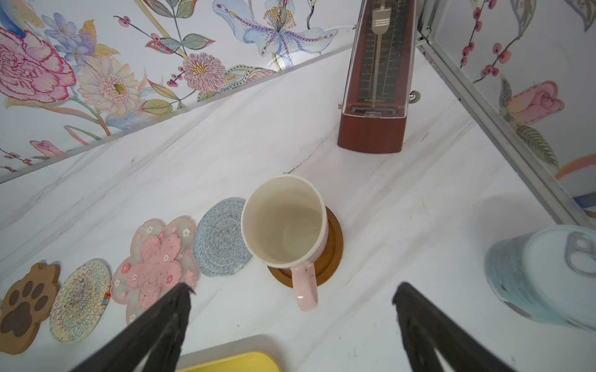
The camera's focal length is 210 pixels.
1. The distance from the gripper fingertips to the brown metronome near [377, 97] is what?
23.7 centimeters.
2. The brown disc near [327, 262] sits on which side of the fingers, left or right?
Right.
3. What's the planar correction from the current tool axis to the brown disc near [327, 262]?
Right 5.0 centimeters / down 11.9 centimeters.
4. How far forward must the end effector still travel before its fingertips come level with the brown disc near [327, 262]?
12.4 centimeters.
